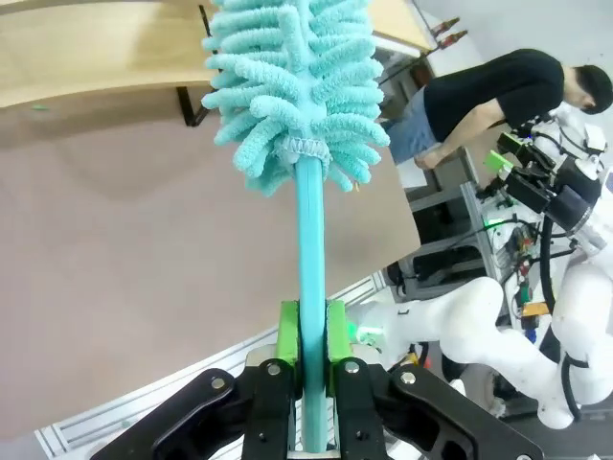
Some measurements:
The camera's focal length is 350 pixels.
Less than 210 mm from the camera: is that where the teal duster at pixel (292, 91) is? Answer: yes
Distance, the teal duster at pixel (292, 91) to pixel (447, 416)? Measure in mm. A rough figure will do. Answer: around 115 mm
i need the depth for pixel (224, 341)
Measure in mm. A rough figure will do. Answer: around 599 mm
Depth reading at pixel (51, 88)? Measure in mm. A rough figure will do. Answer: around 346 mm
the depth at pixel (270, 418)? Measure in mm. A rough figure will do. Answer: around 86 mm
What's the distance between pixel (224, 341) and pixel (358, 379)? Measure in mm. A rough figure will do. Answer: around 545 mm
How much distance lies between pixel (270, 418) and pixel (392, 394), point to point? Measure in mm. A rough figure will do. Answer: around 38 mm
depth of pixel (358, 379)
Measure in mm. A rough figure will do. Answer: around 101 mm
